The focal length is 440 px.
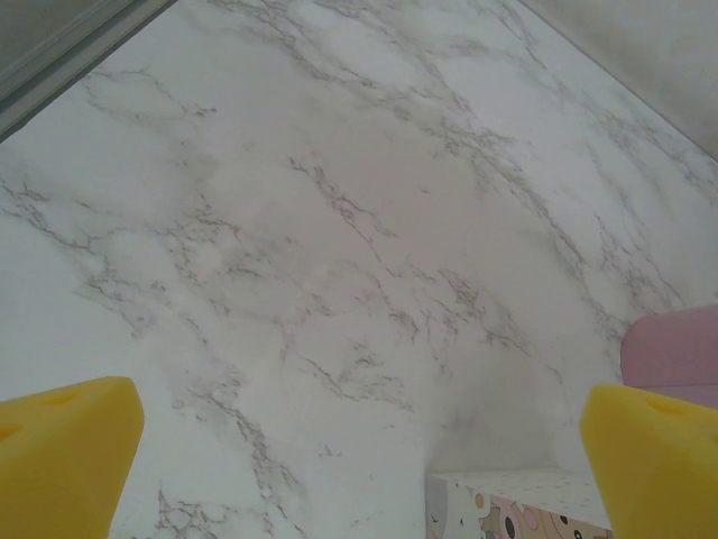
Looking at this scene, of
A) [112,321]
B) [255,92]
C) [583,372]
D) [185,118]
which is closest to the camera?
[112,321]

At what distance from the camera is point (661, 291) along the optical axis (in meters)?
0.41

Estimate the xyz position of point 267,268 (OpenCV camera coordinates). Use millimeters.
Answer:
(-60, 0, 294)

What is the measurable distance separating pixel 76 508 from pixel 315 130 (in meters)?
0.30

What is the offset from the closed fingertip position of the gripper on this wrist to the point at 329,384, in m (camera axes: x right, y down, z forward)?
(-0.019, 0.046, 0.190)

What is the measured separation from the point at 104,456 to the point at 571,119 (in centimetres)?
48.0

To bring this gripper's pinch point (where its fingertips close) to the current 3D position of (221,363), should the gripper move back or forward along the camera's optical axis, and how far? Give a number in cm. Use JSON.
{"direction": "forward", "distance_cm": 17.3}

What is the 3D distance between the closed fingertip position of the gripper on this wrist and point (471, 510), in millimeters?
184

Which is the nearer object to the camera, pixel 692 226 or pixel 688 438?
pixel 688 438

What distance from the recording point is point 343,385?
288 mm

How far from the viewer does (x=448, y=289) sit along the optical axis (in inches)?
13.18

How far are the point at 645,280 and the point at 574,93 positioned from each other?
0.664 feet

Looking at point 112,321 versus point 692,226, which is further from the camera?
point 692,226

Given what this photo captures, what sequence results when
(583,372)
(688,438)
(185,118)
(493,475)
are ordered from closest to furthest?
1. (688,438)
2. (493,475)
3. (185,118)
4. (583,372)

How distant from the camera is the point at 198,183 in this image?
11.66 inches

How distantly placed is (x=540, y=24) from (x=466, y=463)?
447mm

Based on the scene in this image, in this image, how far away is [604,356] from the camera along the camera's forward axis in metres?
0.36

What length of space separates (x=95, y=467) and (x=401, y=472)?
237 mm

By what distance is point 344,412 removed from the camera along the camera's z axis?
28.3 centimetres

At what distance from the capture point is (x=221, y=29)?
0.34m

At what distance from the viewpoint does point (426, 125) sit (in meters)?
0.37

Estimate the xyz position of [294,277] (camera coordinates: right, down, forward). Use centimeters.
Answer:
(-4.2, 0.6, 29.9)

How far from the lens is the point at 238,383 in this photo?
0.880ft

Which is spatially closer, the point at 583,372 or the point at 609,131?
the point at 583,372

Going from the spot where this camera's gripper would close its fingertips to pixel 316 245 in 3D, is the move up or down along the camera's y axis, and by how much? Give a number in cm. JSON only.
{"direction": "up", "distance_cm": 4.6}

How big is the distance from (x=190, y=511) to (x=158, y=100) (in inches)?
10.40

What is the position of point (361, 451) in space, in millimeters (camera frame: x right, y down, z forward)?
(3, 117, 280)
